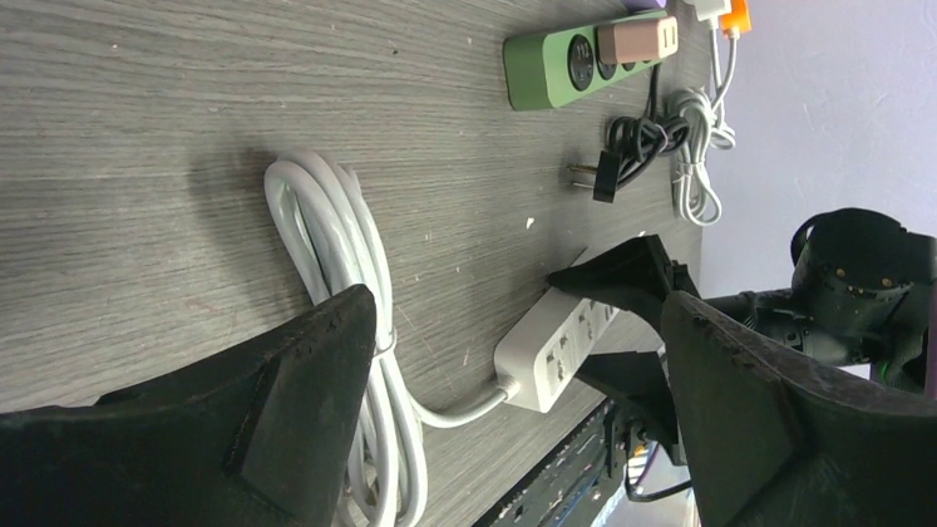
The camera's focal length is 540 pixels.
If the camera were level and pointing due north, would the pink adapter be toward the west or east?

east

With y measured downward from the top of the image, whose center has the lower y number, the black plug or the pink adapter?

the pink adapter

If a hand at the photo's centre retreats from the pink adapter, does it go left or right?

left

